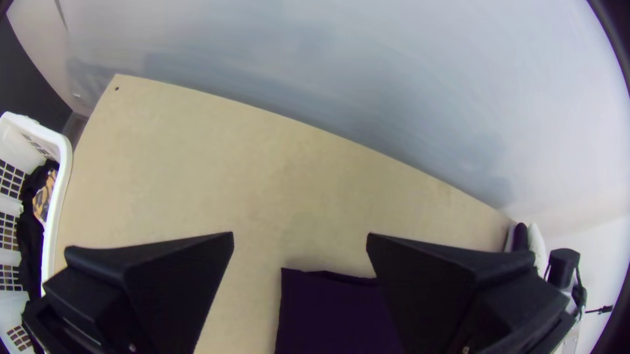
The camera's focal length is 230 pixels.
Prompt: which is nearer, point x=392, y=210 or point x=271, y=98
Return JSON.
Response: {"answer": "point x=392, y=210"}

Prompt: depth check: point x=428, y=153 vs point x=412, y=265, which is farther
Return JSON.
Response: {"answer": "point x=428, y=153"}

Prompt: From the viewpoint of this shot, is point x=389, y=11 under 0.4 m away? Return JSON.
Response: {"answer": true}

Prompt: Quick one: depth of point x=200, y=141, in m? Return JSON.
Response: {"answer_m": 0.257}

